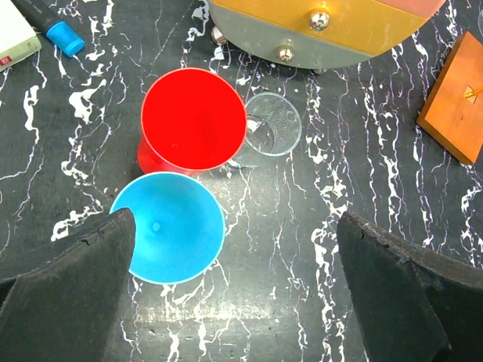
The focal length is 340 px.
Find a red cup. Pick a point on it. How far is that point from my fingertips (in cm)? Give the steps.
Where the fingertips would meet: at (235, 217), depth ~ 14.9 cm
Red cup: at (192, 111), depth ~ 31.2 cm
Ahead = object depth - fingertip depth = 31.2 - 14.9 = 16.3 cm
Right of the fingertips ~ -4.2 cm
Down from the fingertips ~ -7.8 cm
Total distance = sqrt(ahead**2 + right**2 + down**2) = sqrt(16.3**2 + (-4.2)**2 + (-7.8)**2) = 18.6 cm
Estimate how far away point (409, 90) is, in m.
0.56
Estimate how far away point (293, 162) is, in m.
0.47
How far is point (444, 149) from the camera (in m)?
0.56
